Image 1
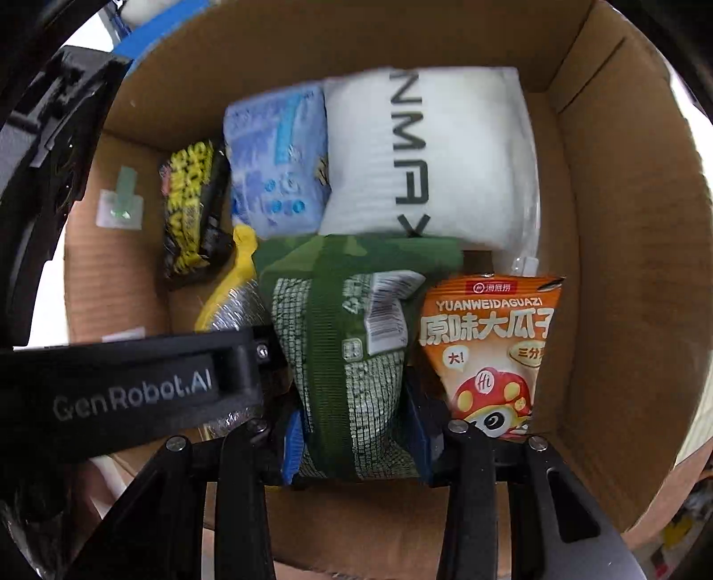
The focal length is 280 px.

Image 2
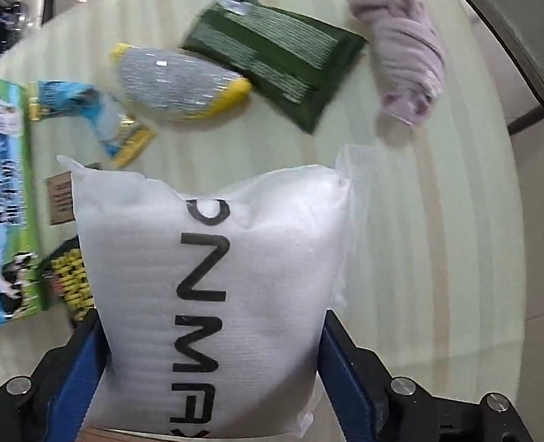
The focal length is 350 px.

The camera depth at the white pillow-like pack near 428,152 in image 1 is 88 millimeters.
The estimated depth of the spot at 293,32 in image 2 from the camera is 246 millimeters.
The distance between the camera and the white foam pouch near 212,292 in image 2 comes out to 103 millimeters.
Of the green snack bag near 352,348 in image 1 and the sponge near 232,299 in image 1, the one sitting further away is the sponge.
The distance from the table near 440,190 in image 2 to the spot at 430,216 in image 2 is 21 millimeters.
